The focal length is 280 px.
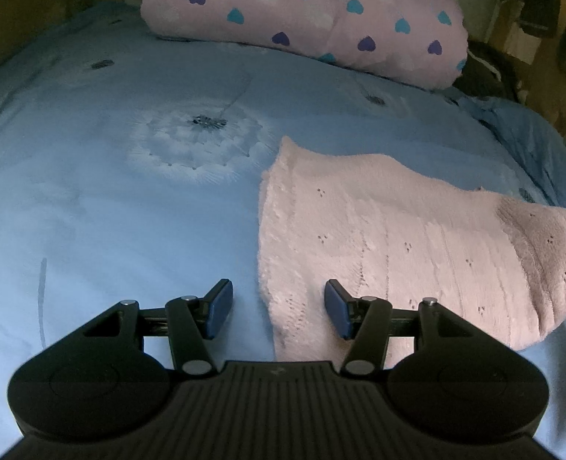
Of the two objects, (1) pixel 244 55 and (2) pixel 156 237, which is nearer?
(2) pixel 156 237

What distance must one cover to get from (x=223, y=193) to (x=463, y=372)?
234mm

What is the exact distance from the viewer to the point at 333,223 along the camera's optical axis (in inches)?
8.31

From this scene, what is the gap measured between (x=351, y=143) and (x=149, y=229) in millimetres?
273

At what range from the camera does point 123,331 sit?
0.240 feet

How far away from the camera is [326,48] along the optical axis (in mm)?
546

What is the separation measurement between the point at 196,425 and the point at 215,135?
0.310 m

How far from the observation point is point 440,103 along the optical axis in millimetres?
614

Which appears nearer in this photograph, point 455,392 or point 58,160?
point 455,392

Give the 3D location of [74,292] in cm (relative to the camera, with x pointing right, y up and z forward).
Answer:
(-15.8, -4.9, 16.2)

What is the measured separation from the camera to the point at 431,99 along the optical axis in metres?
0.614

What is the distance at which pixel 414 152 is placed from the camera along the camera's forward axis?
14.83 inches

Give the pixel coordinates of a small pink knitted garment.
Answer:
[390,241]

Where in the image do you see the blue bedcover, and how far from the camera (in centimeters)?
(114, 218), 21.0 centimeters

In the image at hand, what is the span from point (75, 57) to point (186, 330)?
0.799 m

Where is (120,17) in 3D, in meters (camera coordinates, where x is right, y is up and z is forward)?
(-0.706, 0.915, 0.766)

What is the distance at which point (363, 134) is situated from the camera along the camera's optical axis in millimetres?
374

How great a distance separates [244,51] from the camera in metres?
0.546
